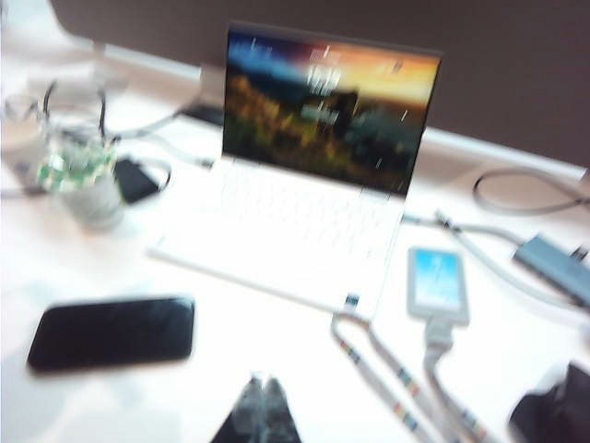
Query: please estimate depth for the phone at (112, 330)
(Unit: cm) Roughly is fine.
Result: The phone at (112, 330) sits about 45 centimeters away.
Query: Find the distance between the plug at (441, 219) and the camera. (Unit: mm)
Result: That's 577 millimeters.
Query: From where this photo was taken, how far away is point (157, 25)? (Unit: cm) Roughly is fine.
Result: Looks like 82 centimeters.
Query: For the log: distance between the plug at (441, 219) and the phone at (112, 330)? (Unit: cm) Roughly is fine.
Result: Roughly 43 centimeters.
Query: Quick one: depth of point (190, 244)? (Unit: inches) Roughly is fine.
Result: 21 inches, roughly.
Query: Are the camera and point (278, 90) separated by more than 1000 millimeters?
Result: no
